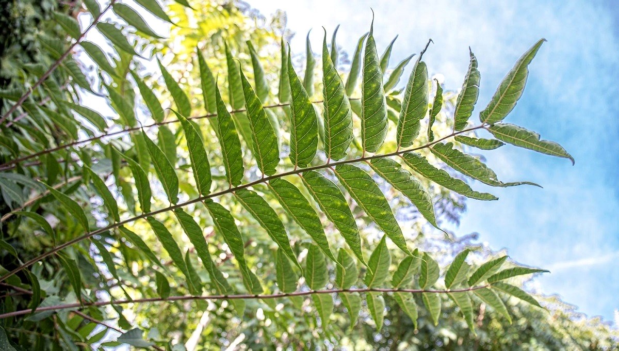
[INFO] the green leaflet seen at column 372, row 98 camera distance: 35.8 cm
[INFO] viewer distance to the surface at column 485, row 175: 38.1 cm
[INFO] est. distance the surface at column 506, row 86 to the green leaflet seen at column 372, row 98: 11.2 cm
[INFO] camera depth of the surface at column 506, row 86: 37.0 cm
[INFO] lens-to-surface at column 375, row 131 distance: 37.3 cm
